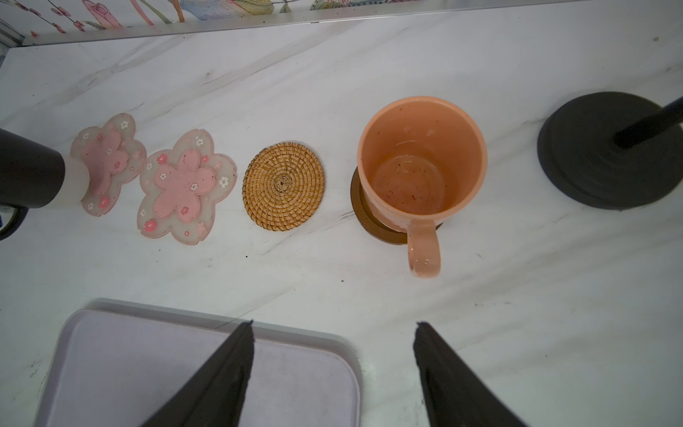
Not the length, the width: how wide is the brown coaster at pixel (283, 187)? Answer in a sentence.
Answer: Measured across, the brown coaster at pixel (283, 187) comes to 0.106 m.
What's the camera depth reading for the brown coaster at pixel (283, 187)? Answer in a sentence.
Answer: The z-distance from the camera to the brown coaster at pixel (283, 187) is 0.294 m.
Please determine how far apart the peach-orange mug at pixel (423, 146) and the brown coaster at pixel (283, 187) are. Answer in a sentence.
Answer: The peach-orange mug at pixel (423, 146) and the brown coaster at pixel (283, 187) sit about 0.165 m from each other.
